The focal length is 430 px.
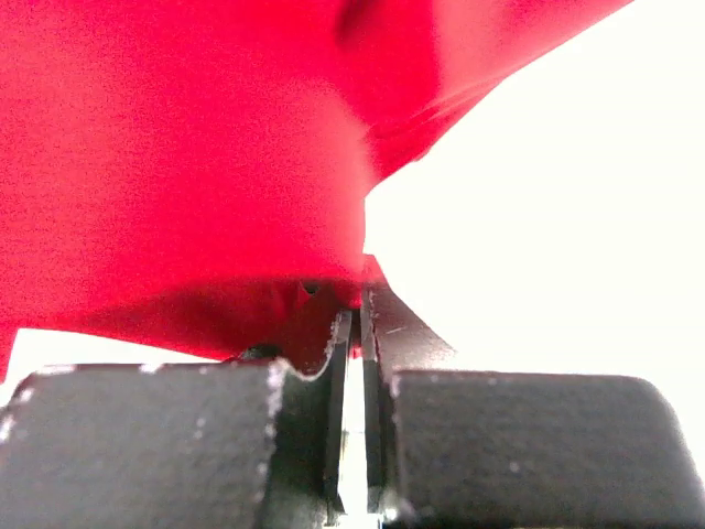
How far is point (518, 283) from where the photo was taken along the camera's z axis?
21.0 cm

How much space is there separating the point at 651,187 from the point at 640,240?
24mm

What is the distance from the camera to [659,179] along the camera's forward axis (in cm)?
18.5

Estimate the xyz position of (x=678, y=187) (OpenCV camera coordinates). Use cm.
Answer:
(13.9, -3.4, 18.4)

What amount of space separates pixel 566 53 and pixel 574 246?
0.084 metres

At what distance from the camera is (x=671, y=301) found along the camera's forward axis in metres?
0.195

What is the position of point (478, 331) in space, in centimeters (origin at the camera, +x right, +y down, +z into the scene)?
(6.2, 3.3, 22.0)

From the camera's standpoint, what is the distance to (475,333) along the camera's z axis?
0.220m

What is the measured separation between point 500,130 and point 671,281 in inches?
4.07

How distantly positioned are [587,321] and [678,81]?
10.9 centimetres

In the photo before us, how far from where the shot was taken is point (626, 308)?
20.0 centimetres

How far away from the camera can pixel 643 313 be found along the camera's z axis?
19.9 cm

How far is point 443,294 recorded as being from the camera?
22.0 centimetres

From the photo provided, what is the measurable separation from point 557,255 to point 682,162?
6.2 cm

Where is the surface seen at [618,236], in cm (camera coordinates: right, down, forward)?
(11.9, -1.4, 19.4)

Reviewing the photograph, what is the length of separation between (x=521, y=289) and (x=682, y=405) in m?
0.093

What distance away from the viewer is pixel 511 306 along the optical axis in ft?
0.698

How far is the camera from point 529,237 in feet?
0.668
